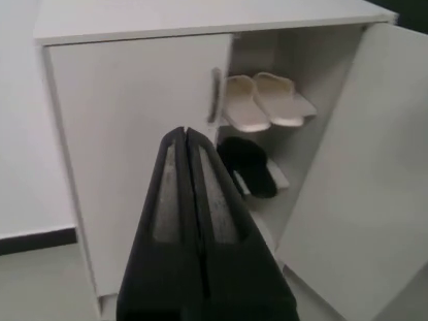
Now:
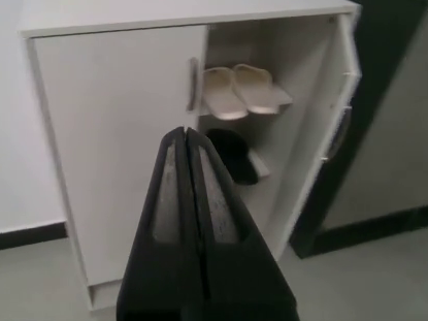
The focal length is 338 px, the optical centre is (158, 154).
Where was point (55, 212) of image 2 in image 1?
[65, 217]
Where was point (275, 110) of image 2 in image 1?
[299, 123]
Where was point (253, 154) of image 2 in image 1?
[272, 165]
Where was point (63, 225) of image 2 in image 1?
[74, 231]
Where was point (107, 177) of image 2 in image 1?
[121, 189]
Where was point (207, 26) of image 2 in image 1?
[232, 35]
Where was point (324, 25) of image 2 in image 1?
[356, 33]
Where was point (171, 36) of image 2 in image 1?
[194, 45]
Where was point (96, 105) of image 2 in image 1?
[111, 116]
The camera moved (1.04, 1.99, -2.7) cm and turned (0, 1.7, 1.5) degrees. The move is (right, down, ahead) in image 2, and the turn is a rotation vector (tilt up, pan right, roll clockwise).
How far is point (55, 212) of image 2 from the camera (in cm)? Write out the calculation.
Match in image 1: (65, 217)
Lens distortion: small
Without the rotation = (65, 217) rotated by (0, -1.7, -1.5) degrees = (56, 220)
Shift in y = 220 - 212 = 8 px, too small to triangulate
Estimated depth ≈ 96.0 cm
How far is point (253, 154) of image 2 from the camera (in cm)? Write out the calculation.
Match in image 1: (272, 165)
Lens distortion: small
Without the rotation = (272, 165) rotated by (0, -1.7, -1.5) degrees = (261, 162)
Shift in x = 261 - 253 = 8 px, too small to triangulate
Estimated depth ≈ 84.2 cm
